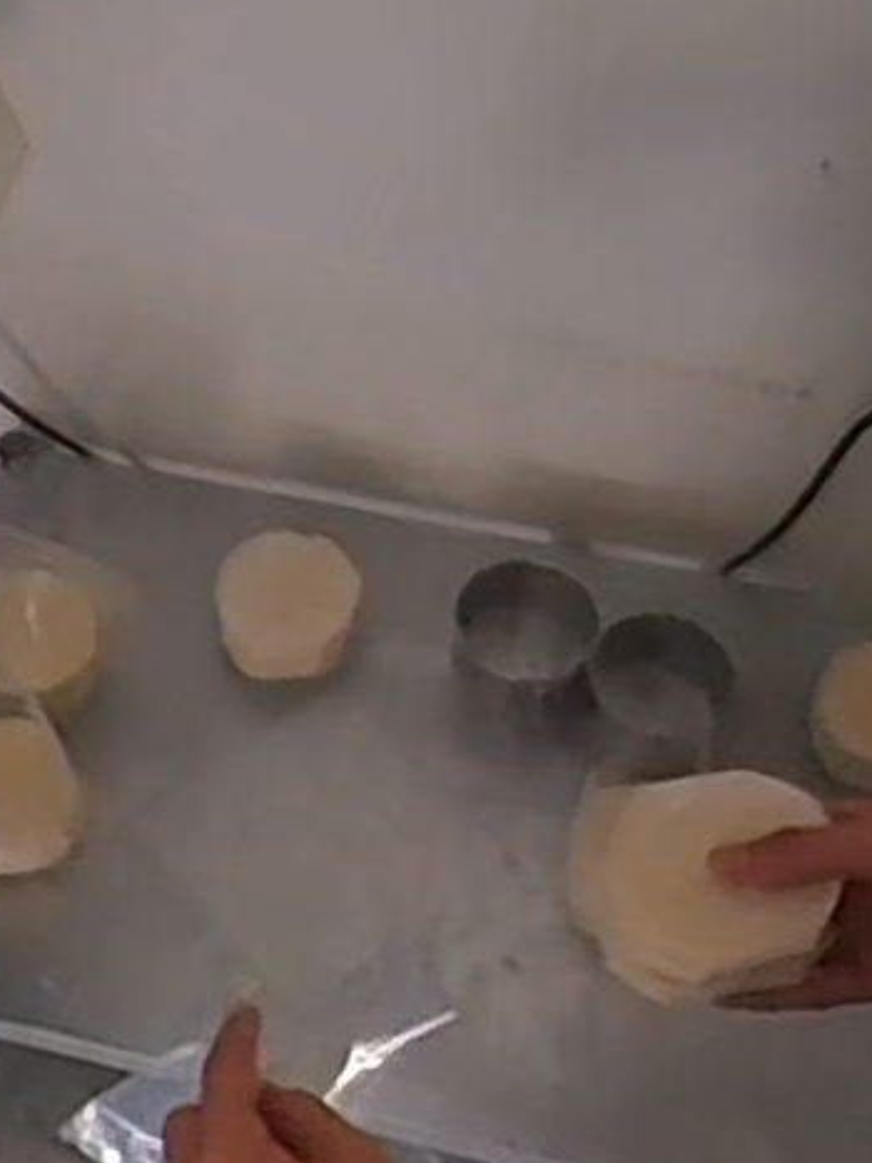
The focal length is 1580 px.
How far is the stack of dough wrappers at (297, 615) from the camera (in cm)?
95.0
